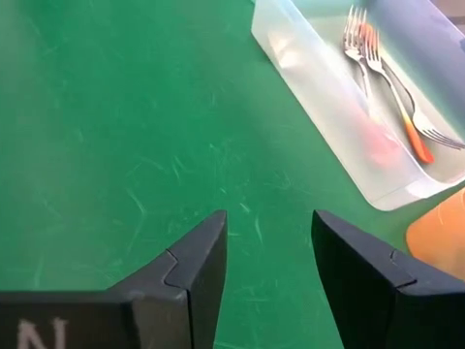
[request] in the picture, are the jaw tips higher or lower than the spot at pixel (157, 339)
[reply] higher
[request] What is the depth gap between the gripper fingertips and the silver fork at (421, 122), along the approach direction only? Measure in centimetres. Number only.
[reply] 23.3
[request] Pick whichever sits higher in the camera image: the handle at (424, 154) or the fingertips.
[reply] the handle at (424, 154)
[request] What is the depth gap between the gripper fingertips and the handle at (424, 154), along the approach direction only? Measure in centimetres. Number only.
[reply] 19.8
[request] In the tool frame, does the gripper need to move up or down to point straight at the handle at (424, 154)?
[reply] down
